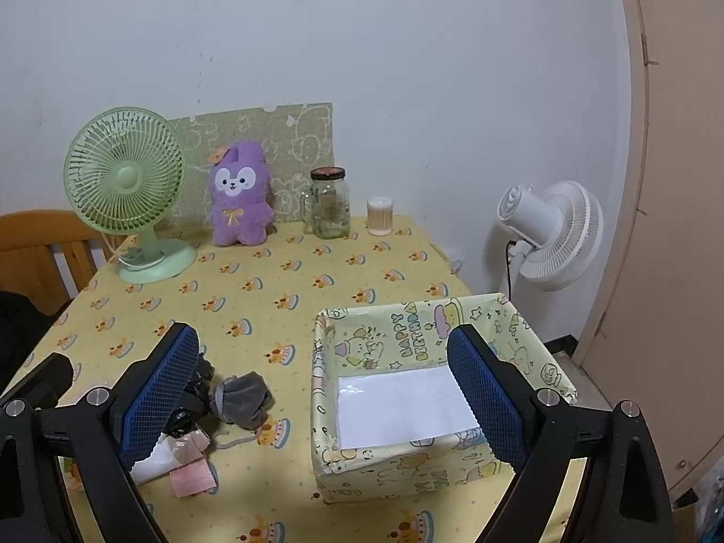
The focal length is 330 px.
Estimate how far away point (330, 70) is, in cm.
67.1
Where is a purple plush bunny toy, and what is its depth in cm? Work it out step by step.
Position in the image: (239, 180)
Edge pixels: (211, 194), (267, 193)
Span in pixels = √((267 - 211)² + (194 - 193)²) = 56 px
Physical span ≈ 12.2 cm
Depth = focal length · physical span / span in pixels = 330 · 12.2 / 56 = 71.9 cm
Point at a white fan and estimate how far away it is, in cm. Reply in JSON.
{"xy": [558, 225], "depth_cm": 64.0}
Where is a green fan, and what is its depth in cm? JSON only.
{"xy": [123, 175], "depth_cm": 44.2}
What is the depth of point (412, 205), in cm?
81.1
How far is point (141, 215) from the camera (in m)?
0.497
